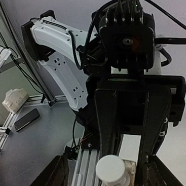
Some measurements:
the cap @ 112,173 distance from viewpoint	8.0 cm
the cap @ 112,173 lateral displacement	0.1 cm right
